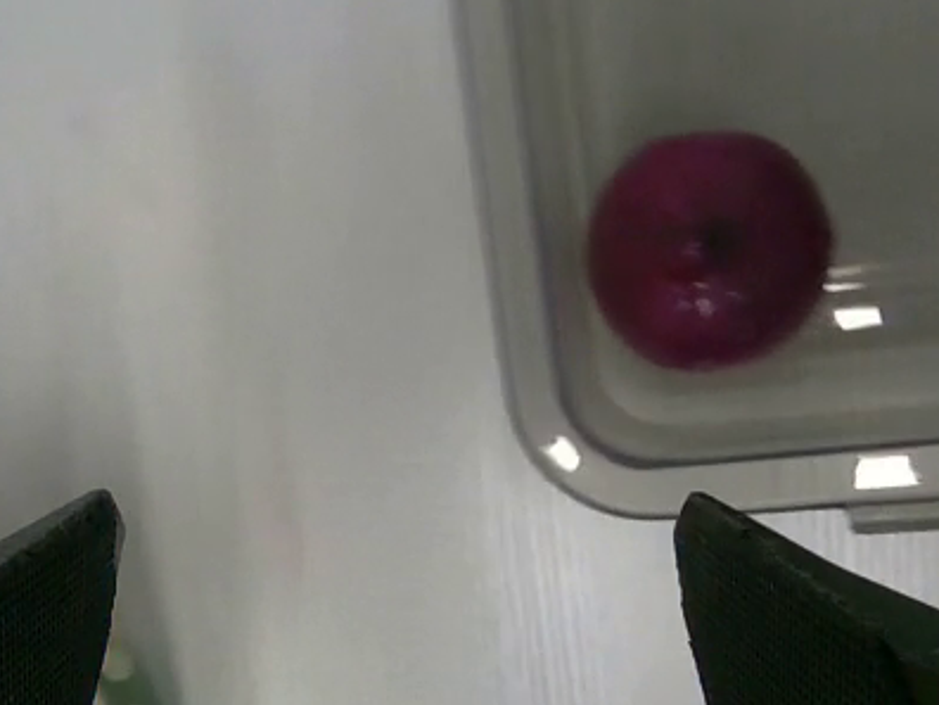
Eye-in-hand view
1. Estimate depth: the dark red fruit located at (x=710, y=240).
28.3 cm
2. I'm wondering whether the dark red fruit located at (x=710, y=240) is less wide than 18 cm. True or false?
true
